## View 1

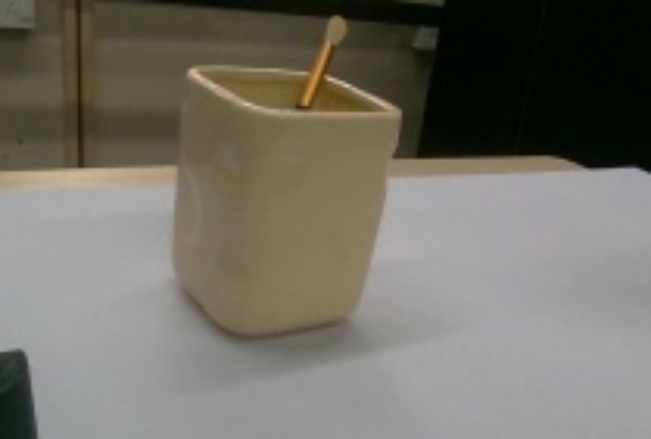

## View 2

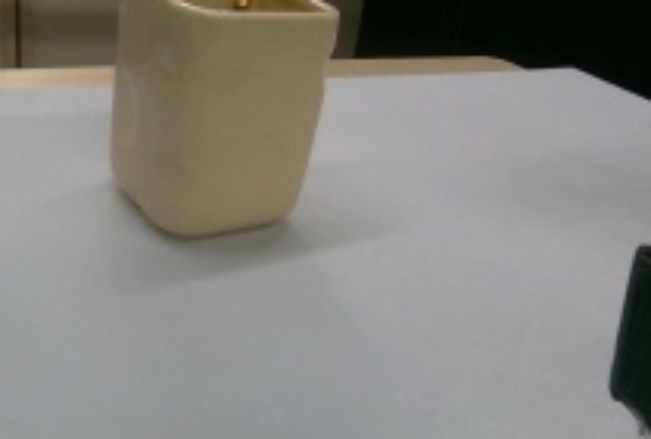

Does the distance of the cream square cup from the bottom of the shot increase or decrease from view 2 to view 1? Decrease.
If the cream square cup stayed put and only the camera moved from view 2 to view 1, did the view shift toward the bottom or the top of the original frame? The top.
